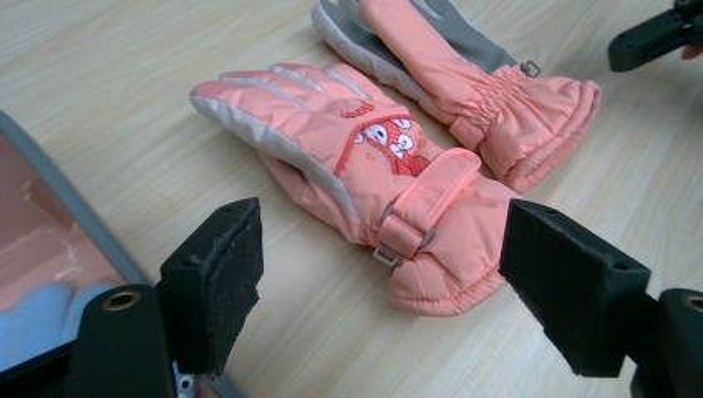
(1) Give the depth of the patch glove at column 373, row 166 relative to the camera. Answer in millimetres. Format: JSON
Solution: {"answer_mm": 183}
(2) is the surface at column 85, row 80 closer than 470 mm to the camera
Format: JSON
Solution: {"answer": true}
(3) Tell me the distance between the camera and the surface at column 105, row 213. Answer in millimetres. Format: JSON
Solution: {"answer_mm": 207}
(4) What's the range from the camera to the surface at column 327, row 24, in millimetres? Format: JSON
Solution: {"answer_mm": 273}
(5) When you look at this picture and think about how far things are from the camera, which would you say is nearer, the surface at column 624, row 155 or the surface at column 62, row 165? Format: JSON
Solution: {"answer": "surface at column 62, row 165"}
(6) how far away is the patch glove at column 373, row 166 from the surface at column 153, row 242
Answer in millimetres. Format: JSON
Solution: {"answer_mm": 131}
